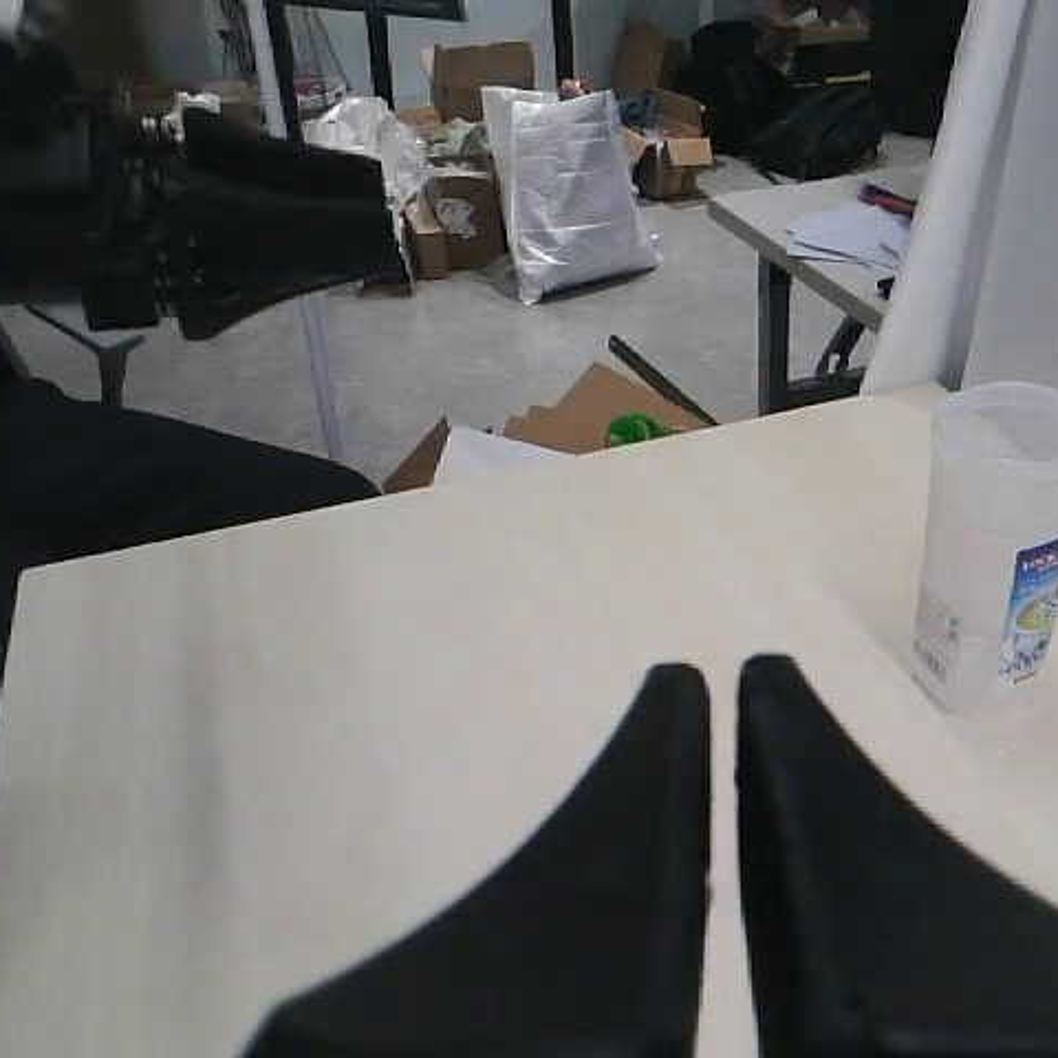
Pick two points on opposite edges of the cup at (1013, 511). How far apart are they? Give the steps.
True size ≈ 17.0 cm
Edges: (998, 696), (1024, 384)
Size in pixels = √((1024 - 998)² + (696 - 384)²) = 313 px
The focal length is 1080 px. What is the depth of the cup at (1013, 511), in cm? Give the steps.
Distance = focal length × true size / size in pixels = 1080 × 17.0 / 313 = 58.7 cm
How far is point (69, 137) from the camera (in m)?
0.323
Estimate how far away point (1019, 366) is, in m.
0.866
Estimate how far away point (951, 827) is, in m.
0.545
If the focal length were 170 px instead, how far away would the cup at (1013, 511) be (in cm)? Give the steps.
Distance = focal length × true size / size in pixels = 170 × 17.0 / 313 = 9.2 cm
